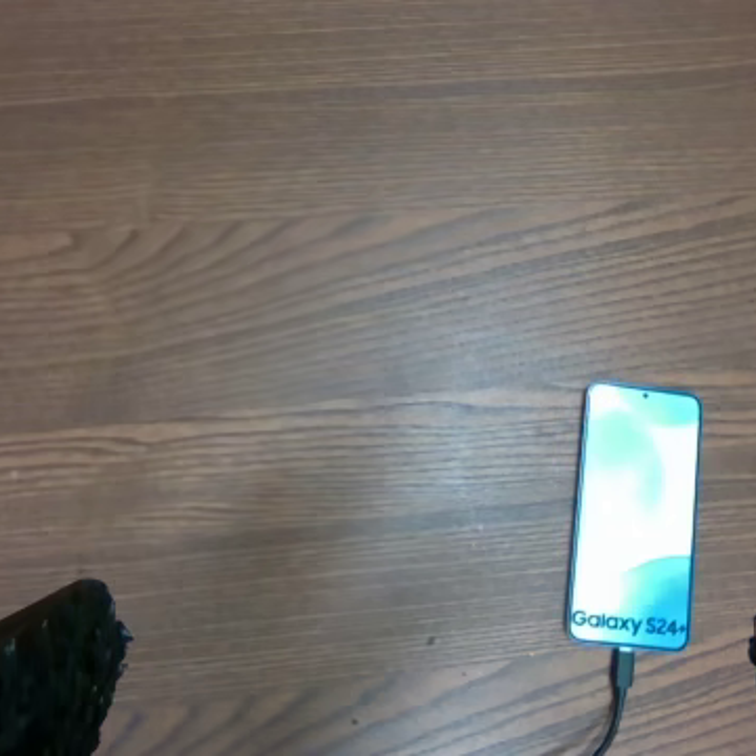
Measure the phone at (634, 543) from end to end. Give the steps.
Actual span ≈ 15.6 cm
Edge pixels: (626, 645), (648, 390)
Span in pixels = sqrt((648 - 626)^2 + (645 - 390)^2) = 256 px
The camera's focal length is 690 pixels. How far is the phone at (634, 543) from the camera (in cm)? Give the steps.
Distance from the camera = focal length * actual span / span in pixels = 690 * 15.6 / 256 = 42.0 cm
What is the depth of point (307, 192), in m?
0.440
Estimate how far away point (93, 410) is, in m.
0.402
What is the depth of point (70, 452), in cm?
39.7
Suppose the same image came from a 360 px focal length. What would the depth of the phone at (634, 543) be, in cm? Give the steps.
Distance from the camera = focal length * actual span / span in pixels = 360 * 15.6 / 256 = 21.9 cm
